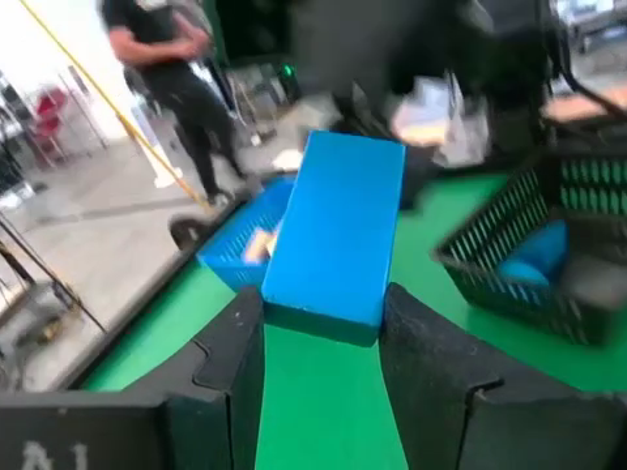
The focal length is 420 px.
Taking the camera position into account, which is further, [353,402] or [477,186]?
[477,186]

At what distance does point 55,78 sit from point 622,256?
5.469 meters

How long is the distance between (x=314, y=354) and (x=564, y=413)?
0.296 meters

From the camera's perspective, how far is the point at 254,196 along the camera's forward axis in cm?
60.0

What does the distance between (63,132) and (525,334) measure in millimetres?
6030

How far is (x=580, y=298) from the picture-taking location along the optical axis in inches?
9.49

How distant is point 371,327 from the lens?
10.2cm

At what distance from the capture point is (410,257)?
387 millimetres

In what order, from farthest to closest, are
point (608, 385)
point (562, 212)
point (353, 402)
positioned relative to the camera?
1. point (562, 212)
2. point (353, 402)
3. point (608, 385)

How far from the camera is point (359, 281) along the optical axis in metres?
0.107

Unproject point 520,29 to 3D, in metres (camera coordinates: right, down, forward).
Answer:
(0.176, -0.176, 0.375)

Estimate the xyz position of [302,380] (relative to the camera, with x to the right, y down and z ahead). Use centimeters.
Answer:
(-0.9, 10.8, 31.3)

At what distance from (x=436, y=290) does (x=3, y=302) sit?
2927 millimetres

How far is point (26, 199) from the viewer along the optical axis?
16.444 feet

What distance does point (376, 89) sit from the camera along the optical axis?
182mm

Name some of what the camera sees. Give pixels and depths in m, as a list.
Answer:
- blue block [332,242]: 0.114 m

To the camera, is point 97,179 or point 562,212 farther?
point 97,179

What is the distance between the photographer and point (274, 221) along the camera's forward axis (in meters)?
0.484
